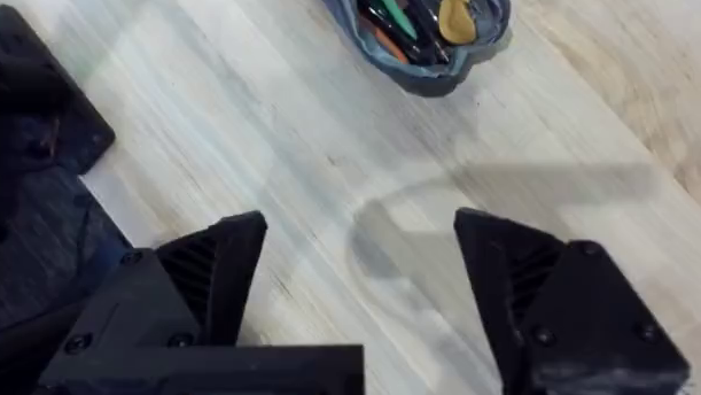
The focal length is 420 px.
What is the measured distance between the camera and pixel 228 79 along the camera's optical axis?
0.421m

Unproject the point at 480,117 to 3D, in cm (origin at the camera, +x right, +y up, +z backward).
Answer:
(11.4, 7.0, -36.7)

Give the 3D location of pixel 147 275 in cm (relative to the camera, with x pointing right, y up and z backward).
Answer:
(-6.5, -2.5, -13.6)

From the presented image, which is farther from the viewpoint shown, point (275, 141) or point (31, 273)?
point (31, 273)

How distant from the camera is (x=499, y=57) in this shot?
14.07 inches

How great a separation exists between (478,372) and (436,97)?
25.8cm

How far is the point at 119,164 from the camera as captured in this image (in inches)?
18.21

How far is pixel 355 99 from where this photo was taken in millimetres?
392

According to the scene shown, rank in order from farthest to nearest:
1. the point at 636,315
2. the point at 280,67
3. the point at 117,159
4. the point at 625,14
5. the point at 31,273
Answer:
1. the point at 31,273
2. the point at 117,159
3. the point at 280,67
4. the point at 625,14
5. the point at 636,315

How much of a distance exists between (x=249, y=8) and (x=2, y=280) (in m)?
1.886

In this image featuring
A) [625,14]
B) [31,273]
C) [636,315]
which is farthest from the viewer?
[31,273]

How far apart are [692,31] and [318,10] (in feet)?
1.013

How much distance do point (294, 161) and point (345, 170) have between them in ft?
0.175

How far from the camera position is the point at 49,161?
0.475 m

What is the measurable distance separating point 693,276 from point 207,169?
45.1 cm

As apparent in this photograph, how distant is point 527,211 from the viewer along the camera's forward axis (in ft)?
1.201

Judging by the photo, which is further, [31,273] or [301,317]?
[31,273]

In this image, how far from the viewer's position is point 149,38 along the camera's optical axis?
43.8cm

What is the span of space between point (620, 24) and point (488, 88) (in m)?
0.112

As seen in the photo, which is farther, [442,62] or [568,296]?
[442,62]

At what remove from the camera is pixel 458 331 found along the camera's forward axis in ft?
1.287

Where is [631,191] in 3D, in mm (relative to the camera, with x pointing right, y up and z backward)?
(233, 5, -344)

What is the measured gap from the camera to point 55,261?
161.2 cm
